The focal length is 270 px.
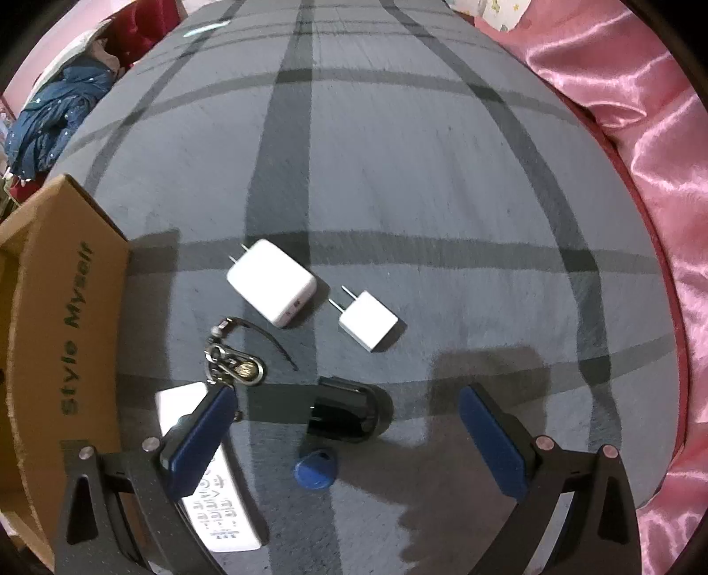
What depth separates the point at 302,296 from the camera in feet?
0.590

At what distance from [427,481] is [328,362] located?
4.46 inches

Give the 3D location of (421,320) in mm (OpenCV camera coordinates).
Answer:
(52, 10, 191)

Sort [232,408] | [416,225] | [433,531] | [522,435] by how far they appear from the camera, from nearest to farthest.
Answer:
1. [522,435]
2. [232,408]
3. [433,531]
4. [416,225]

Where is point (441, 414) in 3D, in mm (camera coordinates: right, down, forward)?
(65, 76, 173)

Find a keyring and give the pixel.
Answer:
(237, 363)

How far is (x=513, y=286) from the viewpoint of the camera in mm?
201

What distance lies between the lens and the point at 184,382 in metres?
0.171

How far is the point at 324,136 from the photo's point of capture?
241 millimetres

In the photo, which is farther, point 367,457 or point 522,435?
point 367,457

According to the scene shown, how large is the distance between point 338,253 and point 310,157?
11.1 cm

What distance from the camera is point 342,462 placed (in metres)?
0.162

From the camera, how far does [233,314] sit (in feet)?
0.616

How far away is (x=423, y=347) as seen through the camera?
18.6cm

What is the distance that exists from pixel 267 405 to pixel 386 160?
237 mm

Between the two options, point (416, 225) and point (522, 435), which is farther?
point (416, 225)

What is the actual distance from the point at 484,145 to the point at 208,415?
1.158 feet

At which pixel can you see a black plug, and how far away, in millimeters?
(348,414), 146 millimeters

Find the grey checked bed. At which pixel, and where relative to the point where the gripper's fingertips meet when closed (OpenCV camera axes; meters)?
(443, 177), offset (0.090, -0.161, 0.102)

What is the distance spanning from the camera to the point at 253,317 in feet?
0.618
